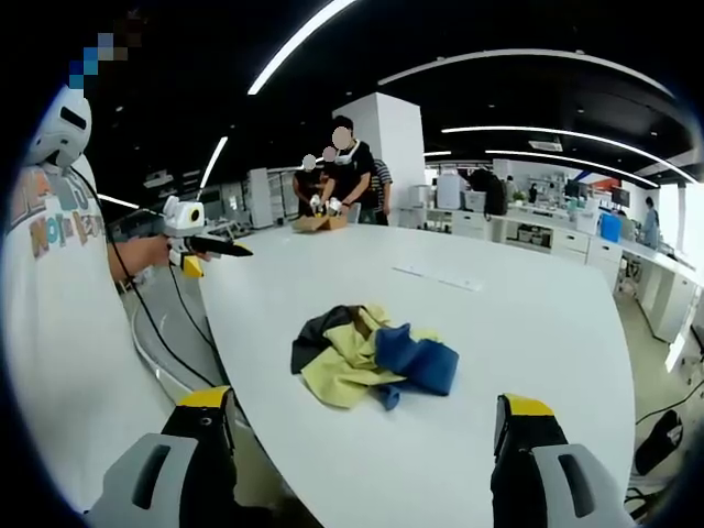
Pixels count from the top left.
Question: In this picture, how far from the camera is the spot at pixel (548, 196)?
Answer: About 392cm from the camera.

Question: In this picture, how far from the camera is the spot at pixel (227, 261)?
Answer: About 107cm from the camera.

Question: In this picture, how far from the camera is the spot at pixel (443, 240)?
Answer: About 106cm from the camera.

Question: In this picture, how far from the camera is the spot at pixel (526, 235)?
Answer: About 374cm from the camera.

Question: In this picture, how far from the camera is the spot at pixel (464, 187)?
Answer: About 239cm from the camera.

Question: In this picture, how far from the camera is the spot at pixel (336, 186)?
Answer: About 175cm from the camera.

